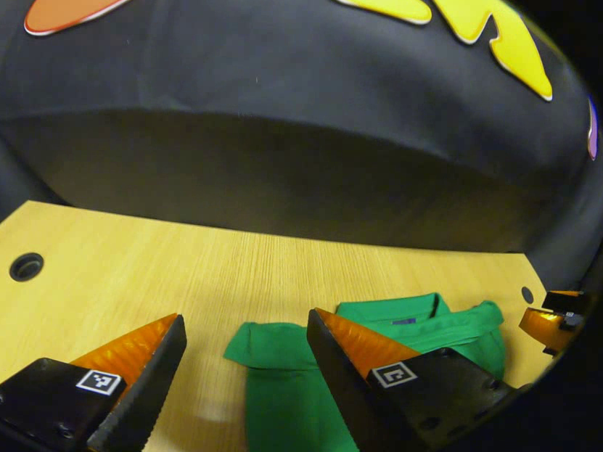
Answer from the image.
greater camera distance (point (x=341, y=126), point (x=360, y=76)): Point (x=341, y=126)
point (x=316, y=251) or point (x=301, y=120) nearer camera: Point (x=301, y=120)
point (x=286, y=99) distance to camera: 16.6 cm
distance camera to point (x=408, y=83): 15.4 cm
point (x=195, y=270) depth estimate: 24.5 cm
